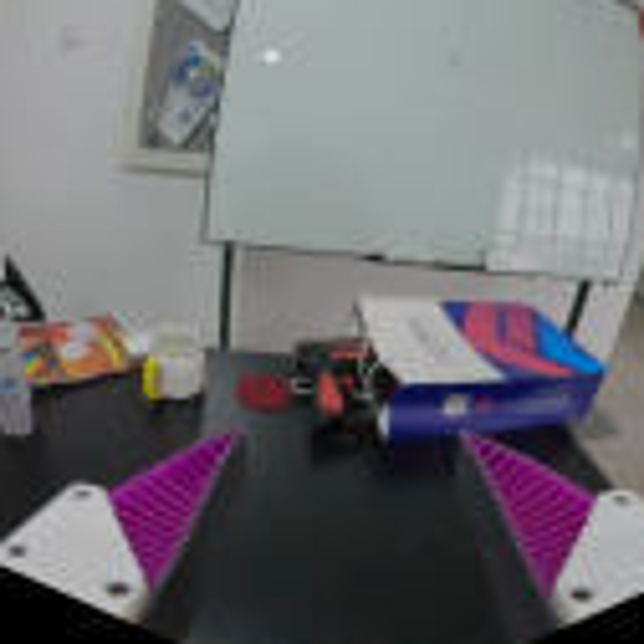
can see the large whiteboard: yes
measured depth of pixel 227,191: 96 cm
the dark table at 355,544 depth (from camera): 46 cm
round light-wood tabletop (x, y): not visible
